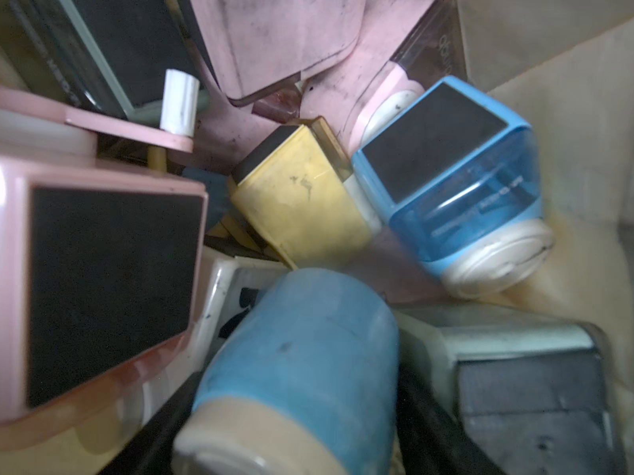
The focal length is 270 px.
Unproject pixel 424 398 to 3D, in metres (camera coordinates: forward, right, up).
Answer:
(0.081, 0.031, -0.044)

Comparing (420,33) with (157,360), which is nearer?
(157,360)

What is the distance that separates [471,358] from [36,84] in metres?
0.17

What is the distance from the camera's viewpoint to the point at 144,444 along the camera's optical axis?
0.200ft

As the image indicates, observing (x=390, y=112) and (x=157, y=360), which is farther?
(x=390, y=112)

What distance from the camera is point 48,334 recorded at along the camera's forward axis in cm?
5.3

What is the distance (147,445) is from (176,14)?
0.14 m

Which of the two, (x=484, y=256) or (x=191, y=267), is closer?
(x=191, y=267)

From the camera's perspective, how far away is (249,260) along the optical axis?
11.1 centimetres

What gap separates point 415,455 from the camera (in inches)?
3.22

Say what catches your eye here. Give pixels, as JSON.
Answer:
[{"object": "rounded blue sharpener", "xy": [299, 329]}]

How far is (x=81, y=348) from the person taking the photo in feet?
0.19

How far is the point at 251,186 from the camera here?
0.419ft

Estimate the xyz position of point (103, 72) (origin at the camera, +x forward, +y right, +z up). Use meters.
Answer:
(0.089, -0.076, 0.055)

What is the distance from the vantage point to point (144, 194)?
0.07m

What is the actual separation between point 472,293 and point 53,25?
18.6 cm

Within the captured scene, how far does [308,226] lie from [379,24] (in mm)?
102

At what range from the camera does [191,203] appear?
7.8 centimetres
